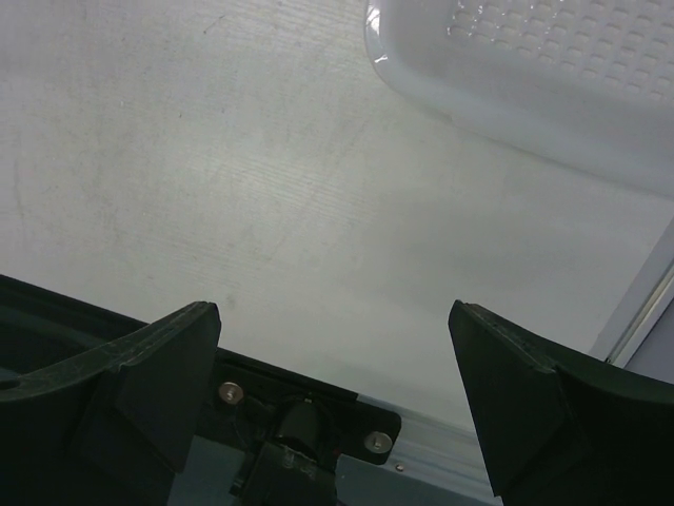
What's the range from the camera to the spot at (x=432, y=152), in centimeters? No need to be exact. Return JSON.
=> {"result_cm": 33}
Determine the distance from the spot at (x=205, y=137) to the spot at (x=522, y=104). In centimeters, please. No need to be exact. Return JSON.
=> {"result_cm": 25}
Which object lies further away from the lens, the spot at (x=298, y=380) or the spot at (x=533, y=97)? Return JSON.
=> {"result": "spot at (x=298, y=380)"}
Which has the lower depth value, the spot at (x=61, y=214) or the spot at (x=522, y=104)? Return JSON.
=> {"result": "spot at (x=522, y=104)"}
